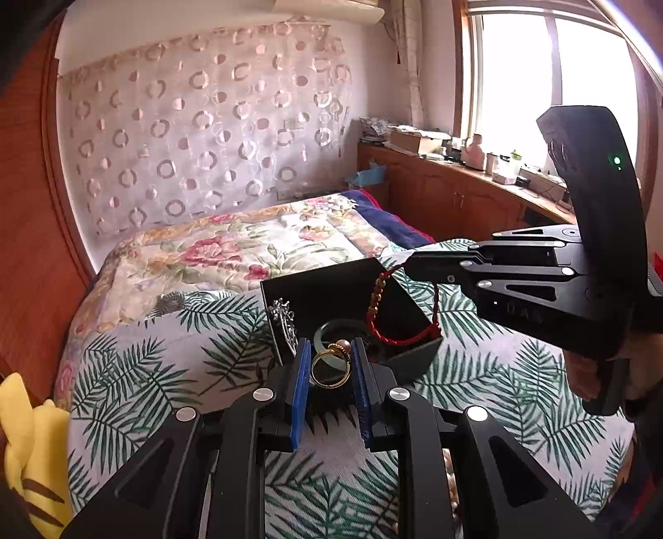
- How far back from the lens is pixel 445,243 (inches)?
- The depth is 17.0 inches.
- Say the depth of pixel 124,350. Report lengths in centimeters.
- Roughly 23.3 centimeters from the viewpoint.
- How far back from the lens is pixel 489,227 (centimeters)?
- Its depth is about 119.7 centimeters.
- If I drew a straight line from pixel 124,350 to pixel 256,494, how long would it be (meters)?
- 0.309 meters
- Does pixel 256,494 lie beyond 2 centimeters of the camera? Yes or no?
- yes
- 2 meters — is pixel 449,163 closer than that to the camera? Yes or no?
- yes
